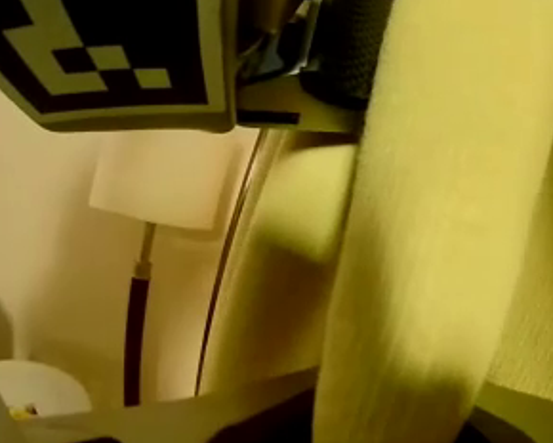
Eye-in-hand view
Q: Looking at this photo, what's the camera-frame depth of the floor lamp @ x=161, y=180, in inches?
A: ~36.0 inches.
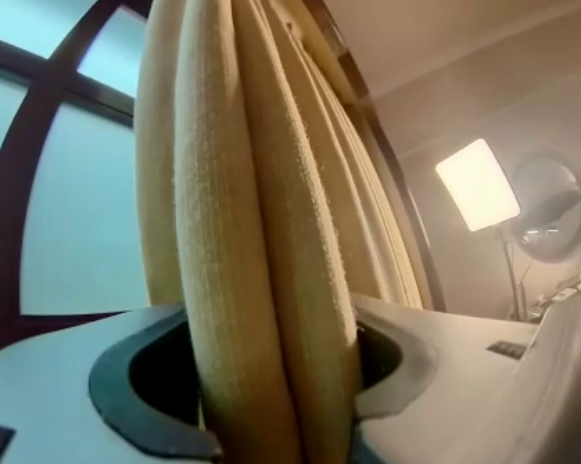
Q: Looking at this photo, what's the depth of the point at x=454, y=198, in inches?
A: ~37.7 inches.
